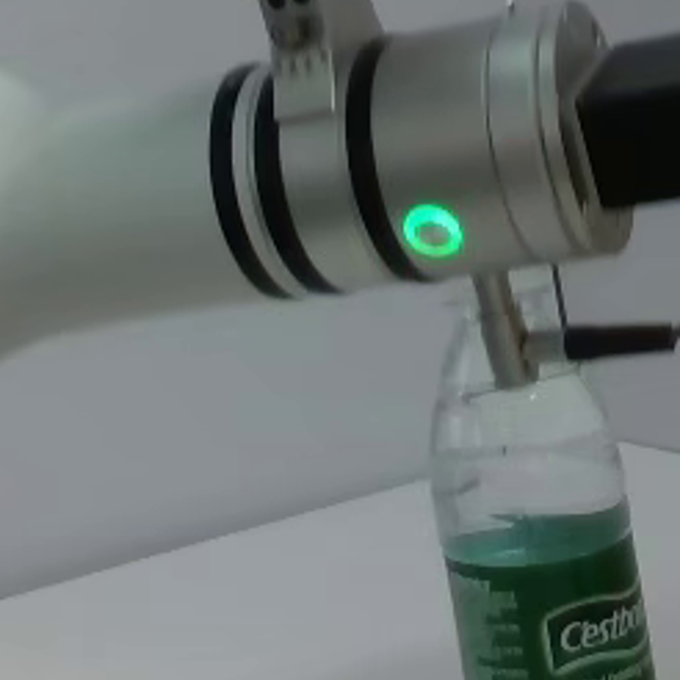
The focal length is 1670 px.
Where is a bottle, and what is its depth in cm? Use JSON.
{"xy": [526, 457], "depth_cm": 50.2}
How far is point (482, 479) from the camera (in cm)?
50.7
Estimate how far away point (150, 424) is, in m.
0.923
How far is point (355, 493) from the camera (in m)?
0.965
